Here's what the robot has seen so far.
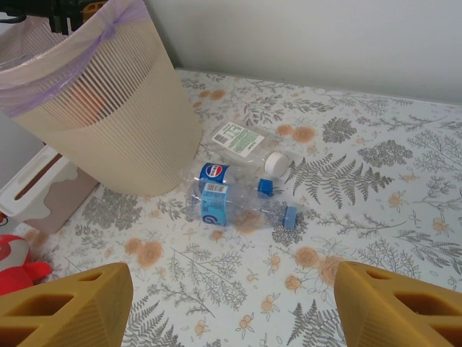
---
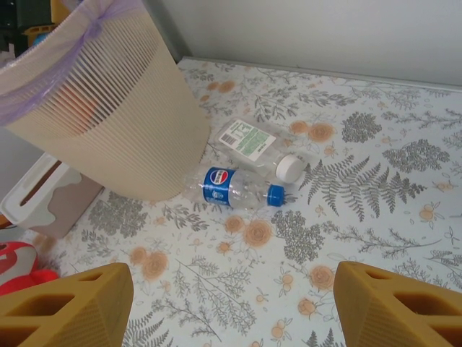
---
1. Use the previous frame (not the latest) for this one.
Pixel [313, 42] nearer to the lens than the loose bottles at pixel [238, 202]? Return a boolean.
false
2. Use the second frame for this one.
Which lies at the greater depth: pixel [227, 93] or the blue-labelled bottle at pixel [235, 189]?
pixel [227, 93]
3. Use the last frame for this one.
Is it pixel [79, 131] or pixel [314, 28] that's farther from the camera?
pixel [314, 28]
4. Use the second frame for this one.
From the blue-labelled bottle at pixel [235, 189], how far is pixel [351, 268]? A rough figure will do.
32 cm
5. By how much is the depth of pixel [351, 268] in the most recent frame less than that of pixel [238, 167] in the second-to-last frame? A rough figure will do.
39 cm
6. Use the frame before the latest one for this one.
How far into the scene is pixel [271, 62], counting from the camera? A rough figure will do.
68 cm
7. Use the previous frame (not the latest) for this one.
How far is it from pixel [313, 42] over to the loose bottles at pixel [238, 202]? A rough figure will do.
38 cm
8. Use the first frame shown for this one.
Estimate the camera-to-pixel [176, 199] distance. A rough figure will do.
53 cm
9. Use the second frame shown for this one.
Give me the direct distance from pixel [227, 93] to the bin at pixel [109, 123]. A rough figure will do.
31 cm
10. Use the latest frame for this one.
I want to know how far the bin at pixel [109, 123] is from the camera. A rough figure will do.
37 cm
